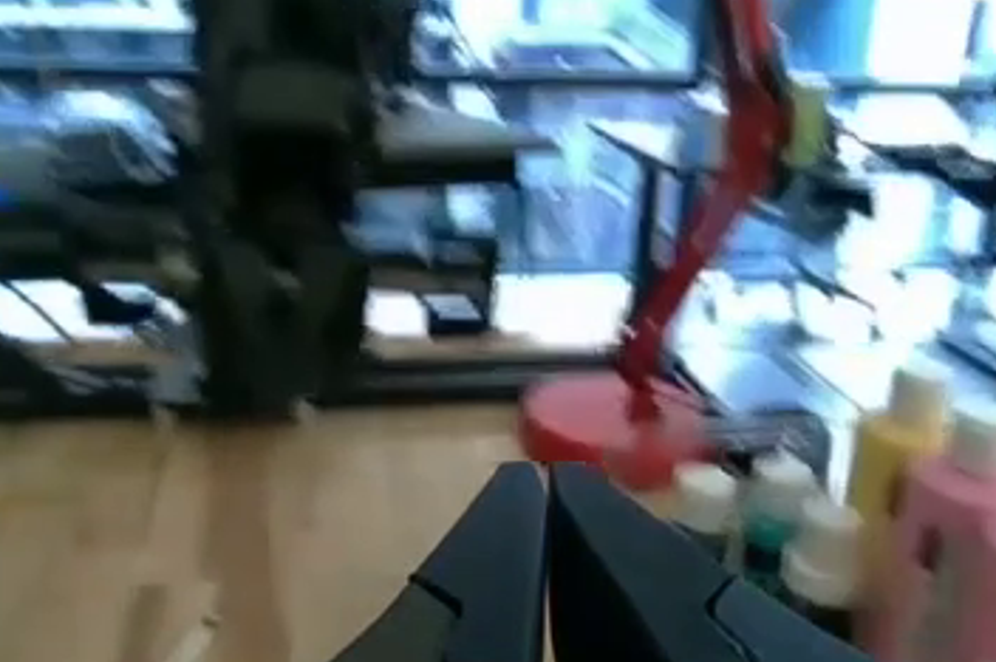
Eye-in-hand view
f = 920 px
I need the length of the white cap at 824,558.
0.05 meters.

